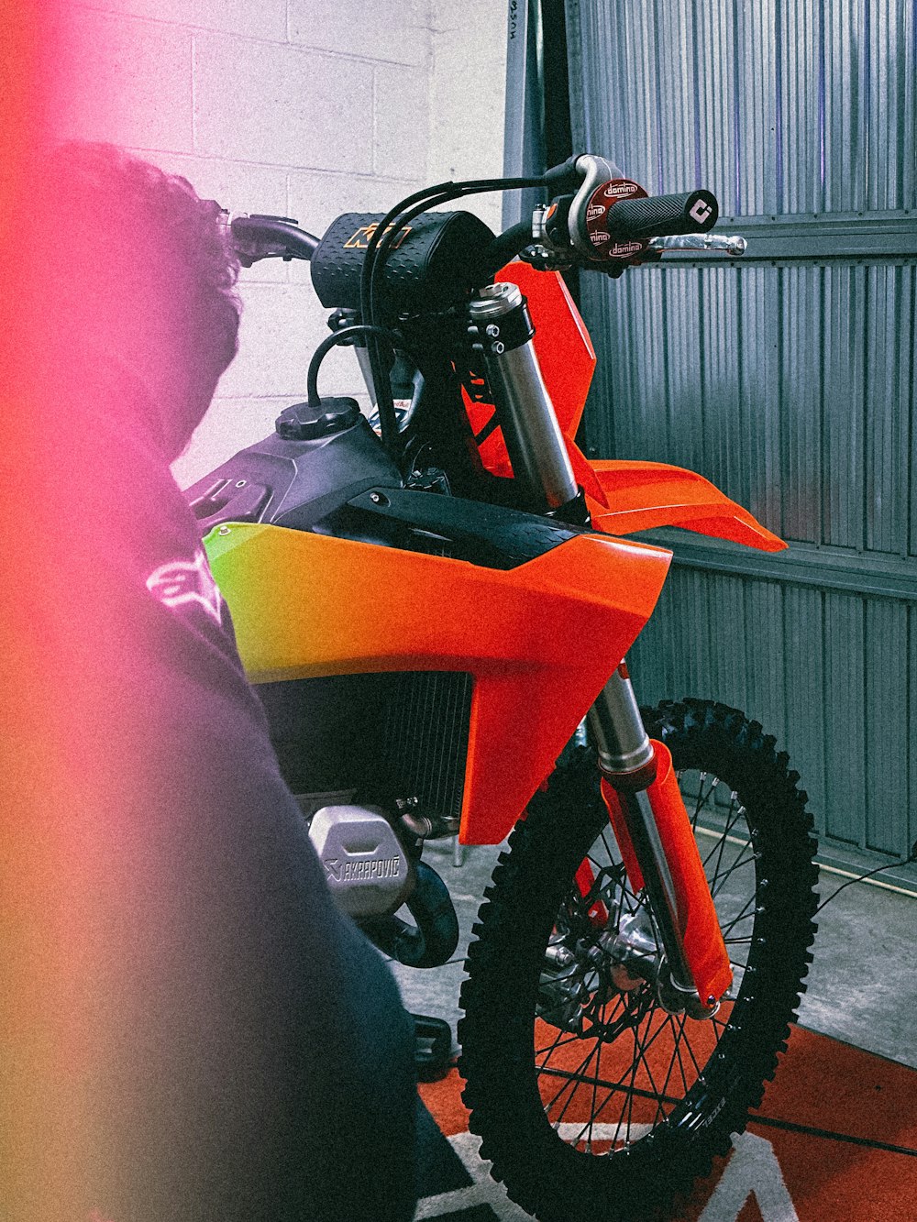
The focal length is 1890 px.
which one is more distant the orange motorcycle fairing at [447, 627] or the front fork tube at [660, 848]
The front fork tube, by depth.

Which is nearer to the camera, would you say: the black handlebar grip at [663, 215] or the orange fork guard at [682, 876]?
The black handlebar grip is nearer.

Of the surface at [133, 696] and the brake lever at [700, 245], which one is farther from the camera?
Probably the brake lever at [700, 245].

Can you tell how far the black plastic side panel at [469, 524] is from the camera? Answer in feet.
The camera is 6.9ft from the black plastic side panel at [469, 524].

